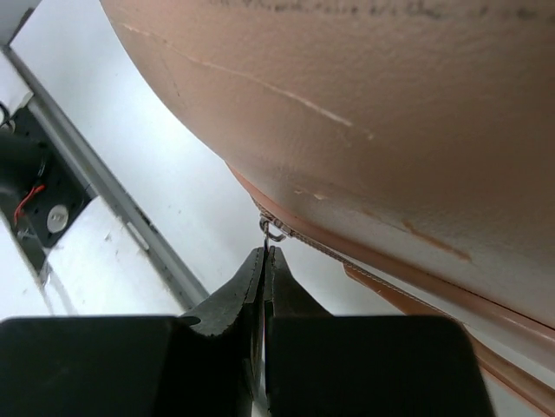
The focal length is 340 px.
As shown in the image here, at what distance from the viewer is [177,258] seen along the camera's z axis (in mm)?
289

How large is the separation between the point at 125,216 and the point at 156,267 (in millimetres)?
66

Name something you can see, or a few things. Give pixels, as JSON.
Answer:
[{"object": "zipper", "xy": [347, 261]}, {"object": "shell", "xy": [390, 104]}]

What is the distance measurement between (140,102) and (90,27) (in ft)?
0.547

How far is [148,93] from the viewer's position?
35.5cm

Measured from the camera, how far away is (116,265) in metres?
0.311

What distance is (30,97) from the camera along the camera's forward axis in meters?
0.437

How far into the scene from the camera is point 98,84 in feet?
1.290

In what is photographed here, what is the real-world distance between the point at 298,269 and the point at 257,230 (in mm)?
46

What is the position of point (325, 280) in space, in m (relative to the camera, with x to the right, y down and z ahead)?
(0.032, 0.047, 0.236)

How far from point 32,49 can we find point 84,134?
0.208 m

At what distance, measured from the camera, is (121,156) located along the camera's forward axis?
34.8cm

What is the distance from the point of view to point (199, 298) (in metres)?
0.271

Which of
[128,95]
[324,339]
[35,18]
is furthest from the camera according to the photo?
[35,18]

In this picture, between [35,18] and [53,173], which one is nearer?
[53,173]

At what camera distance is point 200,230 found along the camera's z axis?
28.7cm

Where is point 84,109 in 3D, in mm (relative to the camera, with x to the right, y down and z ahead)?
(-225, -117, 392)

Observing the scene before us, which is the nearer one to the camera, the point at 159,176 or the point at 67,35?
the point at 159,176
